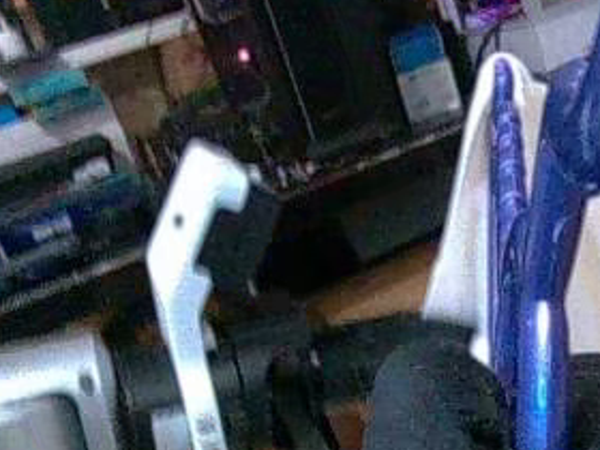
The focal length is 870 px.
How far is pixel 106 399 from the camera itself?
0.324 m

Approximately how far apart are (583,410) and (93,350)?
0.277 m

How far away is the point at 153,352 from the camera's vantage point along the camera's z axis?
333 mm

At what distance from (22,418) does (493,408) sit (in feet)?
0.901

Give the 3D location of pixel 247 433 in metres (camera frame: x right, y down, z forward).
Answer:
(-0.019, 0.079, 0.325)

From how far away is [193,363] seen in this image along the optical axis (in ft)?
1.050

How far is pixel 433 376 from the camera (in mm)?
75

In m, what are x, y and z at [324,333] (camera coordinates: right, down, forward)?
(0.010, 0.042, 0.335)

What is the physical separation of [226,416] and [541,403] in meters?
0.263

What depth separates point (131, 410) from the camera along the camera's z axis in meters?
0.327

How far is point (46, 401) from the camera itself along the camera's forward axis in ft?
1.052

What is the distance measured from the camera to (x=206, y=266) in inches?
12.29

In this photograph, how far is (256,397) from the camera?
1.055ft

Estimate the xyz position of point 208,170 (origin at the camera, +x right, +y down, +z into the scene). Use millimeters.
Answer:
(-29, -18, 301)

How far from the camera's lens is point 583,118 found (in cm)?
6.1
